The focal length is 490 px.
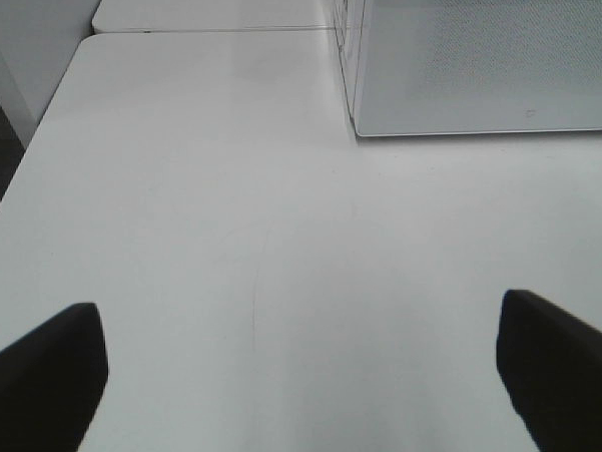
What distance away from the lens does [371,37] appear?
1.414ft

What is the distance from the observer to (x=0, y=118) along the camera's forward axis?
1.874 feet

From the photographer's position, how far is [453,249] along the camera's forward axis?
445mm

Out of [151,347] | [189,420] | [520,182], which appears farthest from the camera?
[520,182]

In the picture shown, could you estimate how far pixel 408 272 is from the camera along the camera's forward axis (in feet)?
1.411

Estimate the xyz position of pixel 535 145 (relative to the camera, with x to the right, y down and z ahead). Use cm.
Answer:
(24.9, -8.6, 52.8)

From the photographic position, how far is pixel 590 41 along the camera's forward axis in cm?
44.4

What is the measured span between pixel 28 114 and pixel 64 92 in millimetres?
62

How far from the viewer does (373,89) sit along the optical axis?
0.470m

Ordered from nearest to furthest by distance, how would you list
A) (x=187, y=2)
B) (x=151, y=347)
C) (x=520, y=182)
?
(x=151, y=347)
(x=520, y=182)
(x=187, y=2)

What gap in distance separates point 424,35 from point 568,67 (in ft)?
0.487

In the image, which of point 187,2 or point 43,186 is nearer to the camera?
point 43,186

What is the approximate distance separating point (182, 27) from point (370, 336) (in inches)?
20.57

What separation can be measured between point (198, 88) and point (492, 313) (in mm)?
416

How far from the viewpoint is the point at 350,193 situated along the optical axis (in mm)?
489

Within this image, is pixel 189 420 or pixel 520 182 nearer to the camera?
pixel 189 420

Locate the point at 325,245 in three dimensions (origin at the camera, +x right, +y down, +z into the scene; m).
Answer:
(0.022, 0.017, 0.449)

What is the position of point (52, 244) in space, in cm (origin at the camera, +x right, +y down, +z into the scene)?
(-22.6, 1.6, 45.2)

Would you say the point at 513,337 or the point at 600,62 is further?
the point at 600,62

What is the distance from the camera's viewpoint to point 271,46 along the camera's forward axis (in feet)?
2.165

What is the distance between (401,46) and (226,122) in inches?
8.61

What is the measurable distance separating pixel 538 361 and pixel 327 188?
394mm

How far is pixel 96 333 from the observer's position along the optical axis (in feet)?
0.387
